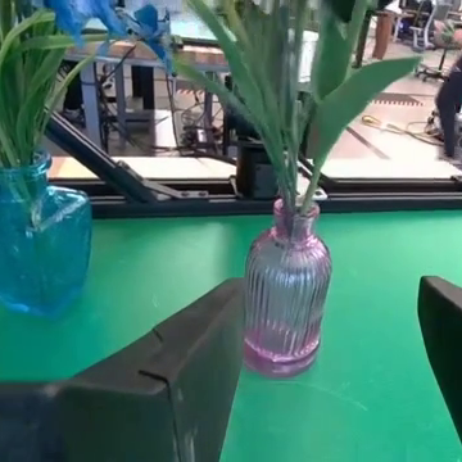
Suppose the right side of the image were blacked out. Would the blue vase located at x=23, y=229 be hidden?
no
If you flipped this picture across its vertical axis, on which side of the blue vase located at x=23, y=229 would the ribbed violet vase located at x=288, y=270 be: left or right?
left
